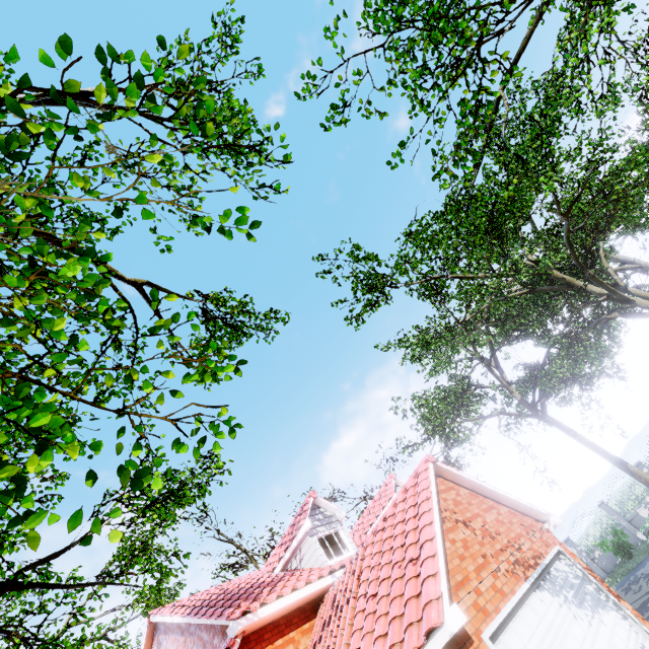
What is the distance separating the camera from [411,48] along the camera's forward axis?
5.30 metres

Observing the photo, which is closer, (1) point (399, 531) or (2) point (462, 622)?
(2) point (462, 622)

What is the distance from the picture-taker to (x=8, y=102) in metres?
2.14

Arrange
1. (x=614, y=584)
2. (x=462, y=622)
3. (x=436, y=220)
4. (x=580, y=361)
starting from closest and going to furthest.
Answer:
(x=462, y=622) → (x=436, y=220) → (x=580, y=361) → (x=614, y=584)

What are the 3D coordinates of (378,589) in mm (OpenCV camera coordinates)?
(1185, 5791, 7086)

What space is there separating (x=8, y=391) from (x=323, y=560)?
11.0 meters

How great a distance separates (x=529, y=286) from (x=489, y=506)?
18176mm

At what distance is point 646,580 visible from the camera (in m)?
14.0

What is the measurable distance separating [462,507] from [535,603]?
2044 mm

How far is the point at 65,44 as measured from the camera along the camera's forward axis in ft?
7.89

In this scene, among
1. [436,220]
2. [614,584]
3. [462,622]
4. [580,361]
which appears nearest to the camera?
[462,622]

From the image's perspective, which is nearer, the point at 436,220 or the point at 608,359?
the point at 436,220

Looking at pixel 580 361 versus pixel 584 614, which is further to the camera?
pixel 580 361

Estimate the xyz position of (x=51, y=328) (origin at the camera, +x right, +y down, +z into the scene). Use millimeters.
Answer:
(-1809, 23, 2148)

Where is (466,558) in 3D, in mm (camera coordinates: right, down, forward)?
(2861, 4693, 6516)

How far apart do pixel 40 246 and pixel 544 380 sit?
21.1 meters

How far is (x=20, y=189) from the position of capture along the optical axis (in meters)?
2.32

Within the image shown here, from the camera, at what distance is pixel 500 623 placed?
18.5 ft

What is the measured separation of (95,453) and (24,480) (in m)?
4.89

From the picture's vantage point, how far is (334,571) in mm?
11625

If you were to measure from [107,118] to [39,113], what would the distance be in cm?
742

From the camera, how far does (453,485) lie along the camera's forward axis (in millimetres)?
8805

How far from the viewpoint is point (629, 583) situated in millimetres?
15633
